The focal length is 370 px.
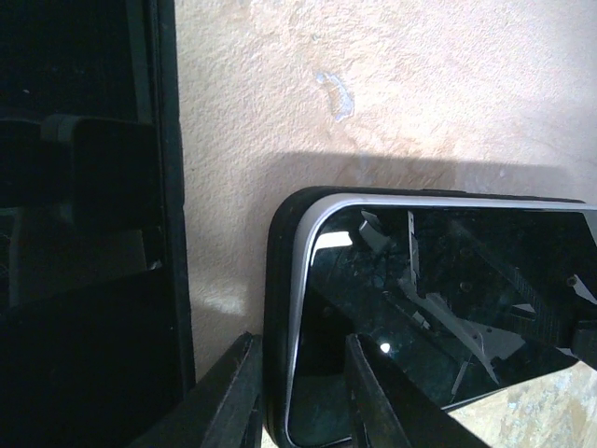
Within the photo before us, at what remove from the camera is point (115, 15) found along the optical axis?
6.9 centimetres

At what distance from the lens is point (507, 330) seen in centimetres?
12.8

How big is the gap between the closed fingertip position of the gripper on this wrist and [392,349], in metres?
0.026

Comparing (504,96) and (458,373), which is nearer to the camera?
(458,373)

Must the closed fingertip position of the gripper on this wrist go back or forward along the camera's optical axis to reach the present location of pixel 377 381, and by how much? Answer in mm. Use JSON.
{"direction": "back", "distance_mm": 29}

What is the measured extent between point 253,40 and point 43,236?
0.208ft

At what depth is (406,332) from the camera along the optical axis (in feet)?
0.340

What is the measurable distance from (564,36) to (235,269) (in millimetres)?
173

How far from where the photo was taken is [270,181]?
9.5cm

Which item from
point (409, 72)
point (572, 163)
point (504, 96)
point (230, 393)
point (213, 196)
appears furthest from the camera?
point (572, 163)

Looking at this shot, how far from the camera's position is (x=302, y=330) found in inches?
3.41

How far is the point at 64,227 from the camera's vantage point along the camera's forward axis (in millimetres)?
68

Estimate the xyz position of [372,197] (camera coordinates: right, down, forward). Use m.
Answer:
(0.018, -0.007, 0.089)

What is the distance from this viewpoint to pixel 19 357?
69 millimetres

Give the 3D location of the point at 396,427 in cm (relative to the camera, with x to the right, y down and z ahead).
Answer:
(1.5, 3.0, 5.4)

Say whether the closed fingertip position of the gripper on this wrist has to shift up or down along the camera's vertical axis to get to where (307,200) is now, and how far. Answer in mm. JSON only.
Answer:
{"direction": "up", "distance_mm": 40}

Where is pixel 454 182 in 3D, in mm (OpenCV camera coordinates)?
(56, -15, 131)

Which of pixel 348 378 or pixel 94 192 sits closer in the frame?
pixel 94 192

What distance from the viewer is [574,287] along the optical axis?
0.464 feet

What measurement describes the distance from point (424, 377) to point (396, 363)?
1.5 centimetres

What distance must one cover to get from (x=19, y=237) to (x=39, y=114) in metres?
0.023

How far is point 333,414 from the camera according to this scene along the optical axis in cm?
9.6

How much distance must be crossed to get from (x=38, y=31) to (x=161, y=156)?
0.029 m

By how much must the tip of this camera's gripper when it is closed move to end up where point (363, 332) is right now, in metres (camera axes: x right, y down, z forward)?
(0.015, -0.006, 0.000)

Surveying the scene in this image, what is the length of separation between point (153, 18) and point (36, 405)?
0.261 feet

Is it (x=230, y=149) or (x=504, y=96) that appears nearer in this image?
(x=230, y=149)

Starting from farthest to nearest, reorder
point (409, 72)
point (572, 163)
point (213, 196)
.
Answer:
point (572, 163) → point (409, 72) → point (213, 196)
